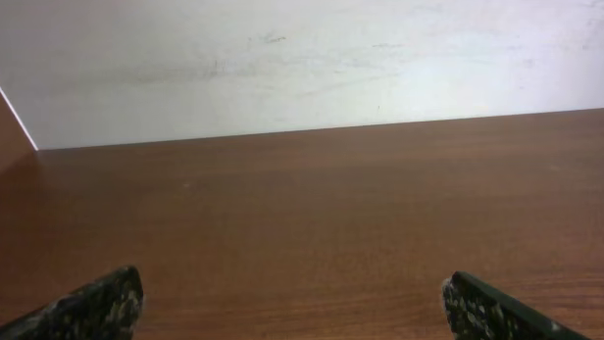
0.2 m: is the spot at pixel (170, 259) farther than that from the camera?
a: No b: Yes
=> b
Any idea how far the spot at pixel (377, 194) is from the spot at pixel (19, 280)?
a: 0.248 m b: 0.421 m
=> b
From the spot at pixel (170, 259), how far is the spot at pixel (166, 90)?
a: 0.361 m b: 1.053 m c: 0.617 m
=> a
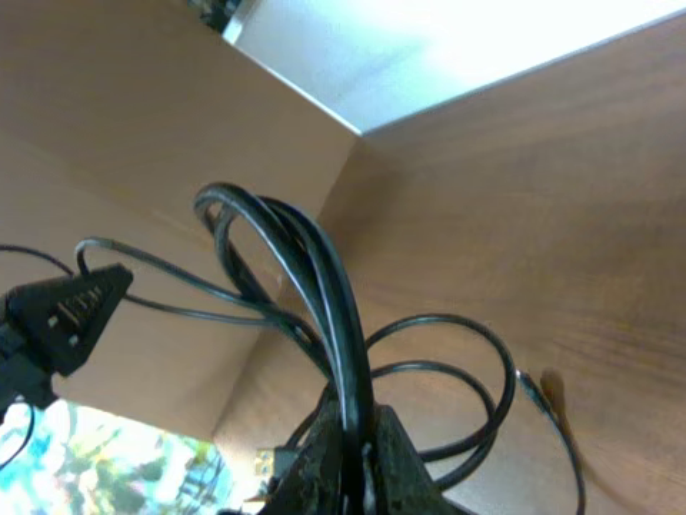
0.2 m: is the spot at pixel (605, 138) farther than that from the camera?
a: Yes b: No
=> a
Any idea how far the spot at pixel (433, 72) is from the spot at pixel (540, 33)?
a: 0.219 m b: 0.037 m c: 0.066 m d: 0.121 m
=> a
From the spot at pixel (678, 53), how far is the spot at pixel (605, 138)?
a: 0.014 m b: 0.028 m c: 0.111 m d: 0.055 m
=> c
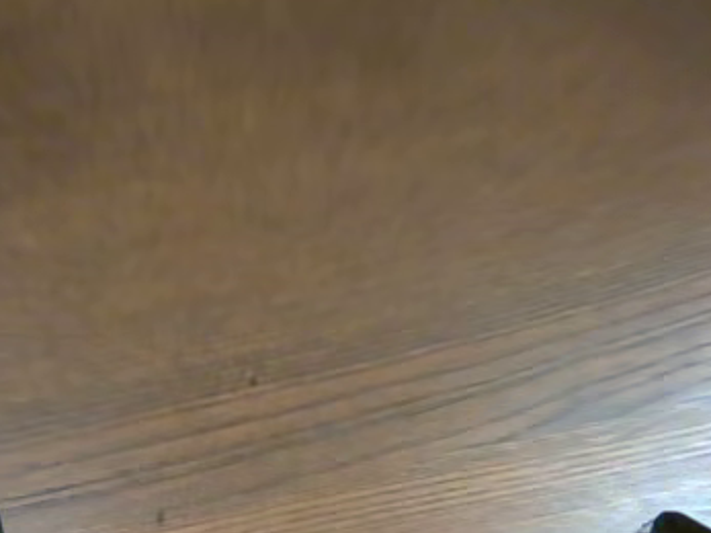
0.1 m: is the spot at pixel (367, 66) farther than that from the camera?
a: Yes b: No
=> a
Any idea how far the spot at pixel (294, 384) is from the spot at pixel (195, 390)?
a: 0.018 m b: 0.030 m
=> b
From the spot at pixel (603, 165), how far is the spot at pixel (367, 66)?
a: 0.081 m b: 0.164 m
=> a
